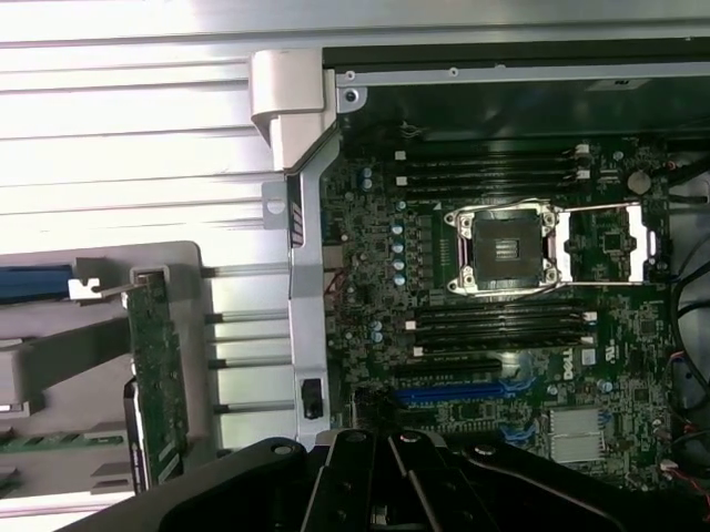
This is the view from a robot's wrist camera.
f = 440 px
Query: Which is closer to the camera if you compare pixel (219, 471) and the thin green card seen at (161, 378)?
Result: Pixel (219, 471) is in front.
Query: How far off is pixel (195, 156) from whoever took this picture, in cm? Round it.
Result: Close to 37 cm.
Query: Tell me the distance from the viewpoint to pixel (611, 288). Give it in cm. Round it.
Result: 37 cm or so.
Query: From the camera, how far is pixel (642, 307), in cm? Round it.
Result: Somewhere near 37 cm.
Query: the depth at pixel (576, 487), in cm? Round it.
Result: 8 cm, roughly.
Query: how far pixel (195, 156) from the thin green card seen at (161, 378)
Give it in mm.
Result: The distance is about 184 mm.
